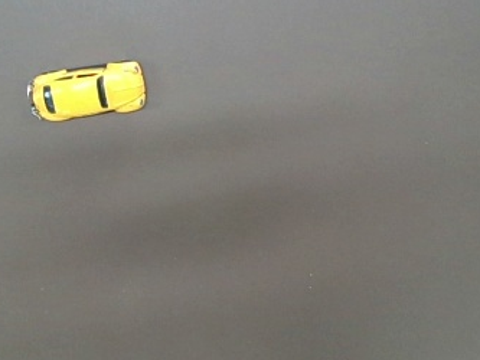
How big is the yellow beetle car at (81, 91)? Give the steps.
True size ≈ 10.9 cm
Endpoints: (30, 98), (144, 84)
Apparent size = √((144 − 30)² + (98 − 84)²) = 115 px
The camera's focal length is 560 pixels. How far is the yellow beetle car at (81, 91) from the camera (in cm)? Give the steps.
Depth = focal length × true size ÷ apparent size = 560 × 10.9 ÷ 115 = 53.1 cm
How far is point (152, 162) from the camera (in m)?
0.564
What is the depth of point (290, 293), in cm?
61.0
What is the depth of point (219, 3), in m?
0.524
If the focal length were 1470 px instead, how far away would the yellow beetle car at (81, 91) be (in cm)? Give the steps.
Depth = focal length × true size ÷ apparent size = 1470 × 10.9 ÷ 115 = 139.3 cm
